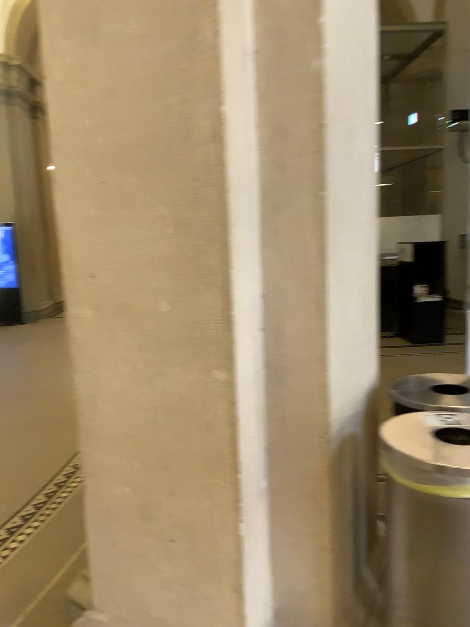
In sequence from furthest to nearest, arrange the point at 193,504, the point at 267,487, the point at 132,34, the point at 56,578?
the point at 56,578
the point at 267,487
the point at 193,504
the point at 132,34

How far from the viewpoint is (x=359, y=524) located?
65.9 inches

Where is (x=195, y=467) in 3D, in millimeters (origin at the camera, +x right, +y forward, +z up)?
(-105, 1354, -406)

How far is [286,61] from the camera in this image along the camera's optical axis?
1267mm

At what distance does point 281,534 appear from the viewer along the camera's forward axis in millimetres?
1473

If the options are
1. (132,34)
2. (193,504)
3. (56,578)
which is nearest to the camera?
(132,34)

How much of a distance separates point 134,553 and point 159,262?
0.85 m

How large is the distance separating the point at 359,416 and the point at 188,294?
712 mm

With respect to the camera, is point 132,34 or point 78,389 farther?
point 78,389

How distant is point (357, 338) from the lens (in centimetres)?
155

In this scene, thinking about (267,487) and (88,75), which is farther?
(267,487)

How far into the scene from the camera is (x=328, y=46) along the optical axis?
128 cm

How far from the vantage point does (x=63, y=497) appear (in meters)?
2.88

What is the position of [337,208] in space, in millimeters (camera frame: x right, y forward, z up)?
(266, 1358, 270)

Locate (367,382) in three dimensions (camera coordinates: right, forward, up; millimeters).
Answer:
(424, 1680, -227)

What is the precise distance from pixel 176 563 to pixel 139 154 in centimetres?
109

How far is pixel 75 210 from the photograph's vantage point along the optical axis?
1.41 m

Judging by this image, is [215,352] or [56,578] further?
[56,578]

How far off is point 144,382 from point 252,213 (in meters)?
0.53

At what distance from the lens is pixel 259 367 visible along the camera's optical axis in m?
1.40

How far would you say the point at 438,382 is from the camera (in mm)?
1761

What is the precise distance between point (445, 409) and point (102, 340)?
1046 millimetres

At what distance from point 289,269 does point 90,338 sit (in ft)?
1.90
